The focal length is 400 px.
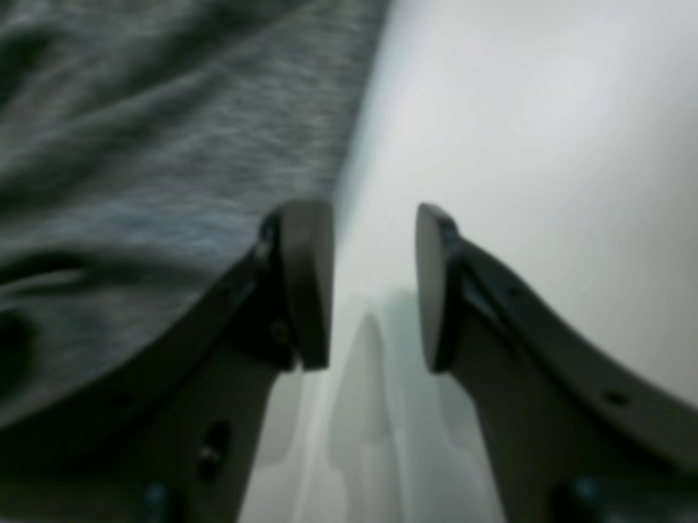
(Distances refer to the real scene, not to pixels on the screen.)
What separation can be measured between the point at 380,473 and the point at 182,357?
10.2cm

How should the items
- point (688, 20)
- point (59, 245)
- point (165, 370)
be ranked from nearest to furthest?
point (165, 370), point (59, 245), point (688, 20)

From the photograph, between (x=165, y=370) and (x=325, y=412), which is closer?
(x=165, y=370)

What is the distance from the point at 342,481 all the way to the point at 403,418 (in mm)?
29

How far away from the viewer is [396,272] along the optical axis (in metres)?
0.151

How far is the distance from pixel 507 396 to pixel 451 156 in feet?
0.379

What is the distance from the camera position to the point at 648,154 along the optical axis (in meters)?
0.171

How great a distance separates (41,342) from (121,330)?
22mm

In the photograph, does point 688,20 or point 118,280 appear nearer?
point 118,280

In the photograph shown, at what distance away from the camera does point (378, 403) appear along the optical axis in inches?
5.64

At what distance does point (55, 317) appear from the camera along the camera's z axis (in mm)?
127

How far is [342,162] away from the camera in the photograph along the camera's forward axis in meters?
0.158

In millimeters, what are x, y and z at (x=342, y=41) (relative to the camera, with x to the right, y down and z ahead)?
(-2, -93, 169)

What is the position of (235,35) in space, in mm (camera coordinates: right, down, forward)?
(-46, -93, 167)

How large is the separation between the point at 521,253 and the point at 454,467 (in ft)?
0.284

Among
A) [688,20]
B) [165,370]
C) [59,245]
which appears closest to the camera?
[165,370]

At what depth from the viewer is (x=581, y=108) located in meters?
0.171

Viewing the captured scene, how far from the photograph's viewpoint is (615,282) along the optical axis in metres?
0.162

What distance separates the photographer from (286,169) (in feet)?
0.513

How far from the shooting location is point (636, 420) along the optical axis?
0.156 ft

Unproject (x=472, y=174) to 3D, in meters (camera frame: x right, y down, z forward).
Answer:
(0.052, -0.036, 0.162)

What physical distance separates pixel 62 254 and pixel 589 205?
0.198m

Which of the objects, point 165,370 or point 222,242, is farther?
point 222,242
